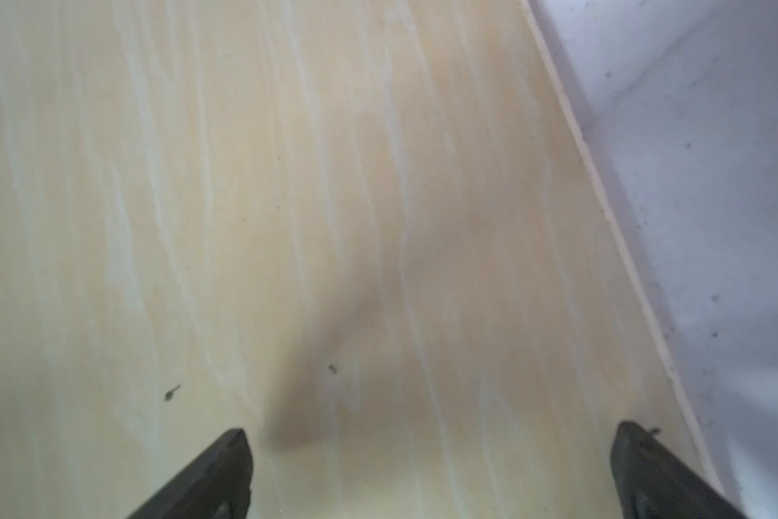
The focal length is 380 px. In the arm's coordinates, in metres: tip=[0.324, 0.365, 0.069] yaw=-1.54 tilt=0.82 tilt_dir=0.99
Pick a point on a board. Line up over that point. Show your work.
Board: pixel (251, 207)
Where the gripper would land: (449, 433)
Gap right in the image ≈ -0.052 m
Gap up in the image ≈ 0.057 m
Image right, in the arm's axes = (cos(yaw), sin(yaw)) = (cos(-1.54), sin(-1.54)) = (0.031, -1.000)
Image up, in the arm's axes = (-sin(yaw), cos(yaw)) = (1.000, 0.031)
Move = gap right × image right + gap up × image up = -0.052 × (0.031, -1.000) + 0.057 × (1.000, 0.031) = (0.055, 0.054) m
Goal = tip + move = (0.324, 0.365) + (0.055, 0.054) = (0.379, 0.419) m
Length of the move = √(0.055² + 0.054²) = 0.077 m
Lined up before moving (within 0.02 m)? 0.077 ≥ 0.02, so no
